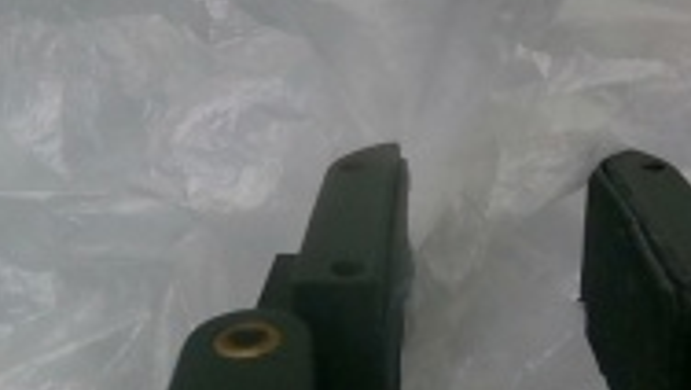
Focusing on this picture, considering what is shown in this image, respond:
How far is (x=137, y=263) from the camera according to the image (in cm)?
11.3

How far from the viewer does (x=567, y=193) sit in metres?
0.106

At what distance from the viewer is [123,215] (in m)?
0.116

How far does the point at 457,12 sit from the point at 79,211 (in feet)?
0.222

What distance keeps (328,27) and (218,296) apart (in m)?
0.049

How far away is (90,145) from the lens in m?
0.121

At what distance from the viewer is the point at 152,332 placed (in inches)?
4.25

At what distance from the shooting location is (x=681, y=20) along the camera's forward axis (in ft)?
0.436

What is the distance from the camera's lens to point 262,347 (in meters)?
0.070

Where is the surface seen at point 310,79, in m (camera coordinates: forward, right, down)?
(0.127, -0.005, -0.018)

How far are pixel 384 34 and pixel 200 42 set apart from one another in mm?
30

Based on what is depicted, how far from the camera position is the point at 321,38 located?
132mm

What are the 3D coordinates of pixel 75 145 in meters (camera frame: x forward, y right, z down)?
(0.120, -0.039, -0.007)

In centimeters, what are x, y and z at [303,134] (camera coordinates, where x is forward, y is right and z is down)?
(12.2, -0.6, -0.9)

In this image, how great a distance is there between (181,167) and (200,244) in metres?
0.013

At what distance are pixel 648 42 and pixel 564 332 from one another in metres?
0.057

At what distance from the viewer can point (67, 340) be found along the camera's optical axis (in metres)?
0.107

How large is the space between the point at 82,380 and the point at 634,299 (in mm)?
68
